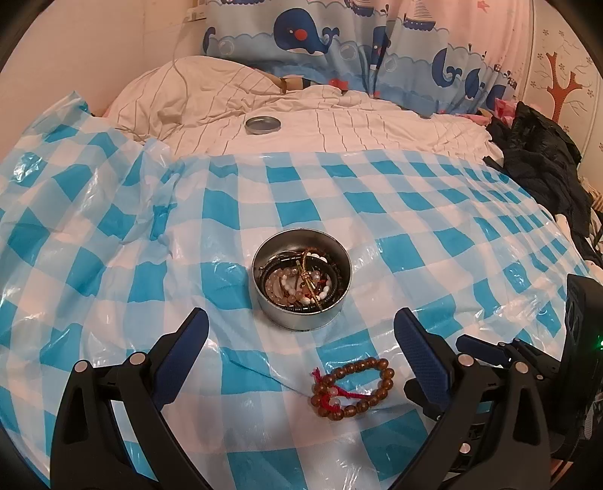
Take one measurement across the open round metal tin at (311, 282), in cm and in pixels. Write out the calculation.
Real span ≈ 9.6 cm
Opposite edges: (252, 261), (345, 295)
Apparent span = sqrt((345 - 252)^2 + (295 - 261)^2) = 99 px
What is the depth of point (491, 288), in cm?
25.5
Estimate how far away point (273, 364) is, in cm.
18.8
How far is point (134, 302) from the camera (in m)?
0.21
